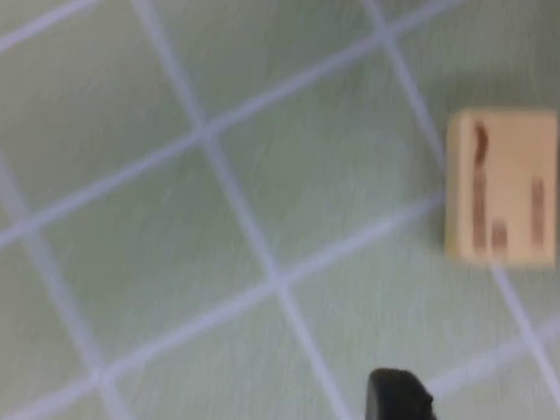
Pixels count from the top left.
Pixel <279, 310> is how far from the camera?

18.8 cm

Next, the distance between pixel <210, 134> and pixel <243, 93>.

1.3 cm

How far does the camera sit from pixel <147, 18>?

18.9 cm

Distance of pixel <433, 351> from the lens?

18.9 cm

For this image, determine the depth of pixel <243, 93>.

18.8 cm

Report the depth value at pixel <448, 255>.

18.4 cm

